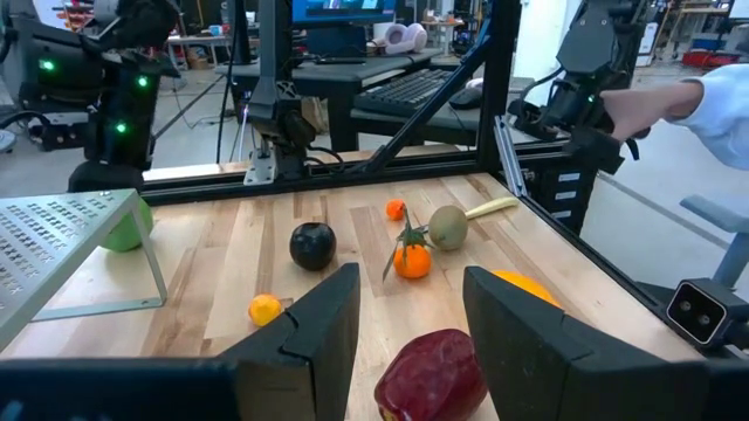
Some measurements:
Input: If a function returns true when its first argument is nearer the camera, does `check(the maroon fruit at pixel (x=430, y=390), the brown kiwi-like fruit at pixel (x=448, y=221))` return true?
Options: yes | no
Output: yes
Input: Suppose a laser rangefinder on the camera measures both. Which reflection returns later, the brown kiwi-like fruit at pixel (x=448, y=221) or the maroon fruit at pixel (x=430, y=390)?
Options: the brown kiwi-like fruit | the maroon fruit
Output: the brown kiwi-like fruit
